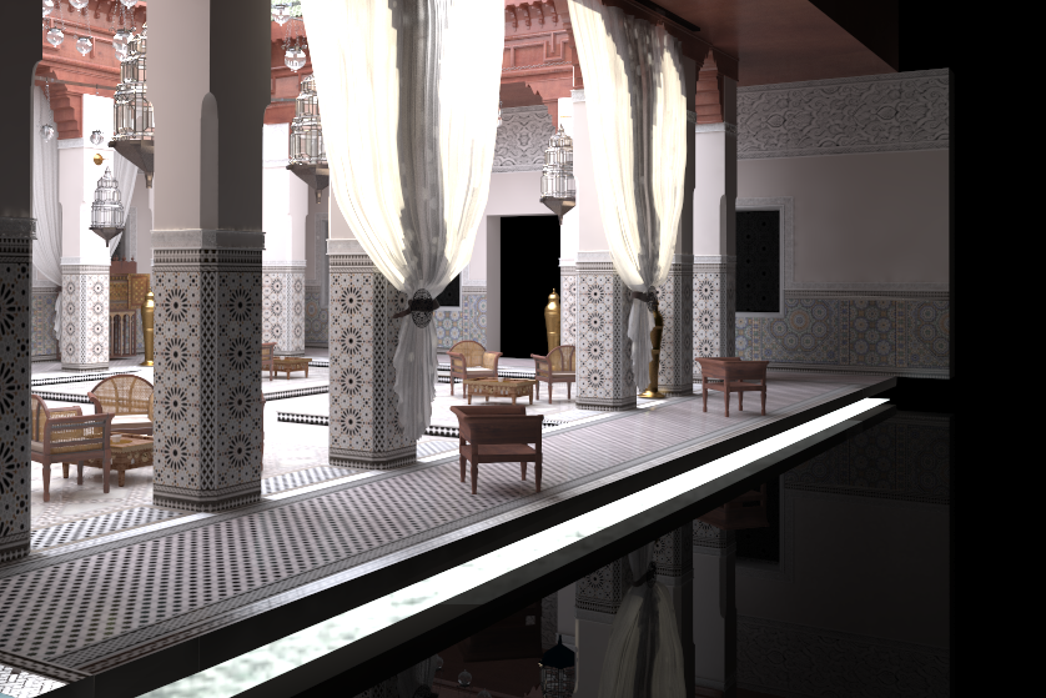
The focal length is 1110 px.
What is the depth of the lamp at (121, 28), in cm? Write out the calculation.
Endpoints: (124, 5), (118, 59)
True size ≈ 28.5 cm
Size in the image = √((124 - 118)² + (59 - 5)²) = 54 px
Distance = focal length × true size / size in the image = 1110 × 28.5 / 54 = 585.8 cm
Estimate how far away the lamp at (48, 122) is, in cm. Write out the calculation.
Endpoints: (40, 89), (50, 140)
True size ≈ 29.5 cm
Size in the image = √((50 - 40)² + (140 - 89)²) = 52 px
Distance = focal length × true size / size in the image = 1110 × 29.5 / 52 = 629.7 cm
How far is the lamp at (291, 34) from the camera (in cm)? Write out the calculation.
Endpoints: (284, 9), (297, 71)
True size ≈ 34.5 cm
Size in the image = √((297 - 284)² + (71 - 9)²) = 63 px
Distance = focal length × true size / size in the image = 1110 × 34.5 / 63 = 607.9 cm
